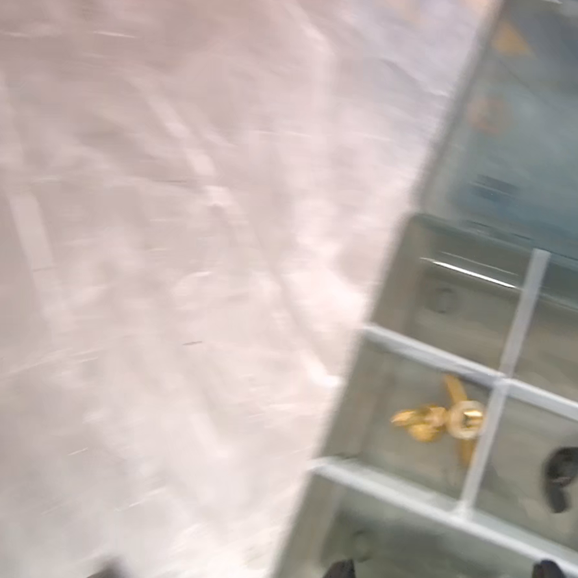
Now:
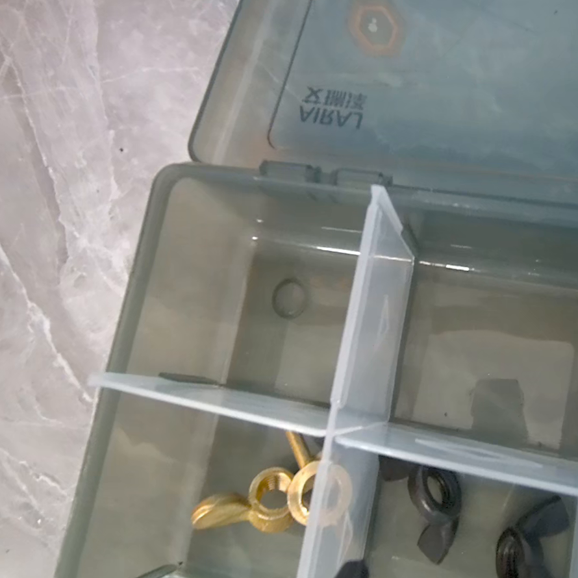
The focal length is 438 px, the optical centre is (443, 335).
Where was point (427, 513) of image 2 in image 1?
[523, 446]
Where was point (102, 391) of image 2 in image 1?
[363, 335]
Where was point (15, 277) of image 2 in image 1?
[252, 254]
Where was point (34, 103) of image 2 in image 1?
[277, 141]
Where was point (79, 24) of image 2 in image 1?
[315, 94]
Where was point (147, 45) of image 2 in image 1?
[362, 119]
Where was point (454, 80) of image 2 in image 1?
[566, 184]
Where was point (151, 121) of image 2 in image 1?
[359, 169]
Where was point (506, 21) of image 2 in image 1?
out of view
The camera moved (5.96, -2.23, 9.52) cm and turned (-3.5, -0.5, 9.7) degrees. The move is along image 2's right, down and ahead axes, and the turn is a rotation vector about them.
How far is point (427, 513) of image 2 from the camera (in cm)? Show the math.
Match in image 1: (523, 446)
Lens distortion: small, but non-square pixels can throw off triangulation
Depth: about 14.8 cm
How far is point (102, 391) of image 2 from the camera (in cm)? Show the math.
Match in image 1: (363, 335)
Lens distortion: small
Without the rotation = (363, 335) rotated by (3.5, 0.5, -9.7) degrees = (366, 322)
Shift in x = 366 - 102 = 264 px
Pixels from centre = 366 - 443 = -77 px
Depth = (focal length * move right - pixels from centre * move ahead) / shift = (438 * 5.96 - (-77) * 9.52) / 264 = (2610.48 - (-733.04)) / 264 = 3343.52 / 264 = 12.7 cm
